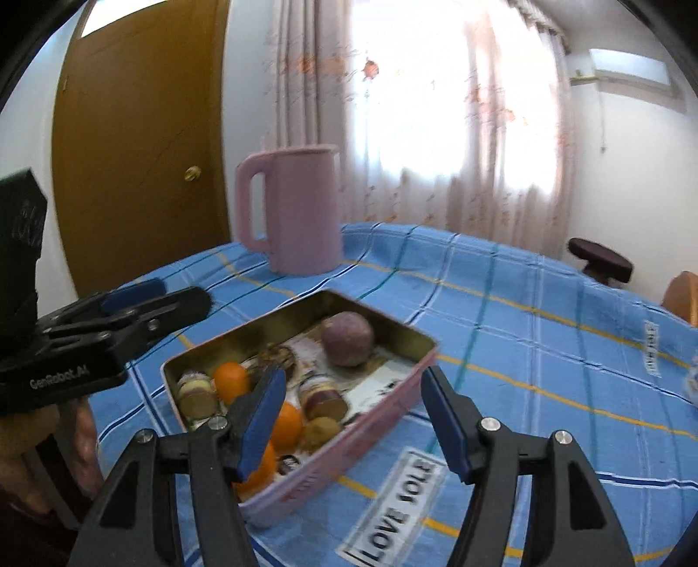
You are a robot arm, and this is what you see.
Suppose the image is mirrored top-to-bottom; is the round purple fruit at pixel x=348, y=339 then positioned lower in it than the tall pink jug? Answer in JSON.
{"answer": "no"}
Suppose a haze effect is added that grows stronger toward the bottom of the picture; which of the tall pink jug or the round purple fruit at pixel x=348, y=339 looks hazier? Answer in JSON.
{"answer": "the round purple fruit"}
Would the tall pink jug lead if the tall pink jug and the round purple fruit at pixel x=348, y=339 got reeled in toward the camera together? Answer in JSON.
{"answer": "no"}
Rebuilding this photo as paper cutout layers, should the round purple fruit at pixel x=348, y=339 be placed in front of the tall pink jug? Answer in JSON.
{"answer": "yes"}
